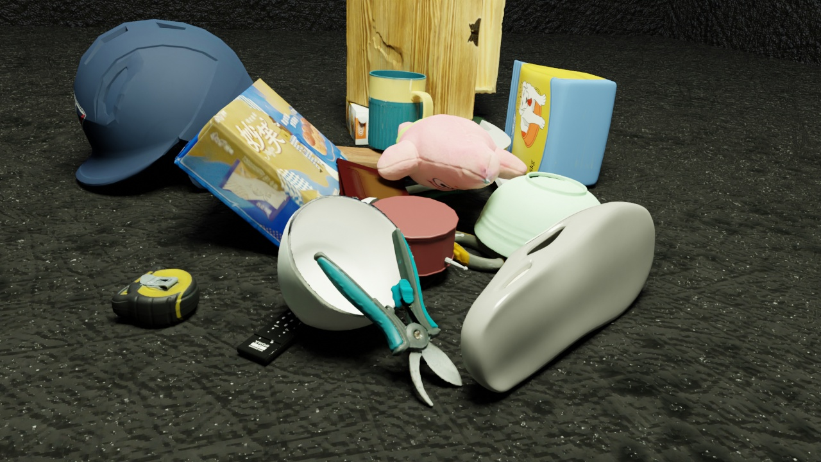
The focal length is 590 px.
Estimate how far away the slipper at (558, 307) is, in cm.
51.4
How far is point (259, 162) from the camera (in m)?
0.65
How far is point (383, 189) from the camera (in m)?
0.79
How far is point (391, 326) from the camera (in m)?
0.45
